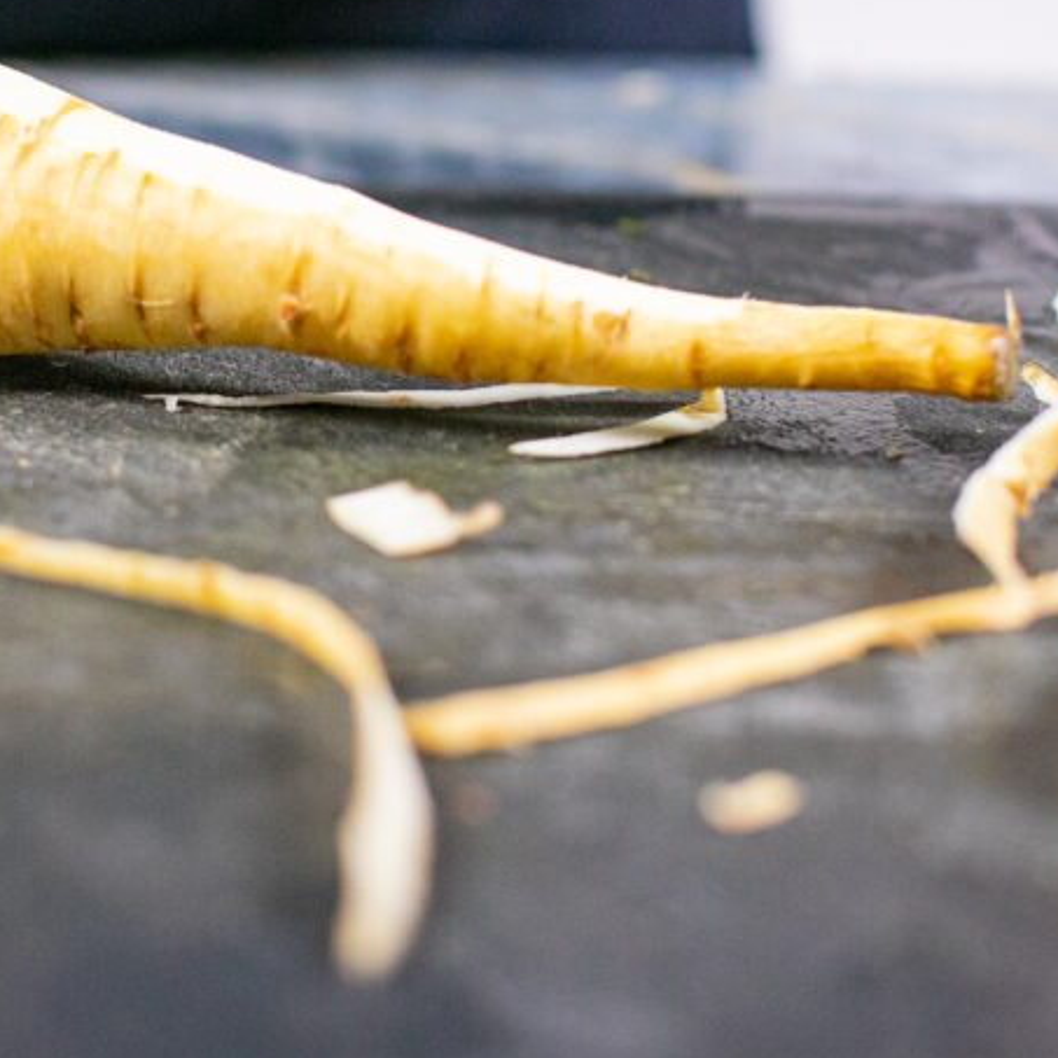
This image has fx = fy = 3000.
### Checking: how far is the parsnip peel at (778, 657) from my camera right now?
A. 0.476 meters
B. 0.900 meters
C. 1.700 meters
A.

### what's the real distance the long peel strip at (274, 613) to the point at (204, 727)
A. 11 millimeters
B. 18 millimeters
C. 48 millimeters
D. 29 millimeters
D.

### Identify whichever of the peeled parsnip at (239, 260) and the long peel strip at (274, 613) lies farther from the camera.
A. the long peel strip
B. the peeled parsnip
B.

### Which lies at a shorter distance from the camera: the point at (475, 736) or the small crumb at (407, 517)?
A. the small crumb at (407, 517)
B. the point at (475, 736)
B.

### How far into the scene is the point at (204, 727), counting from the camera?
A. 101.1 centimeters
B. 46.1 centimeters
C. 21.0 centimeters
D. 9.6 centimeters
B.

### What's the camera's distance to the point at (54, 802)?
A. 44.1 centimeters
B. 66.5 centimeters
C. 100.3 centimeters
A.

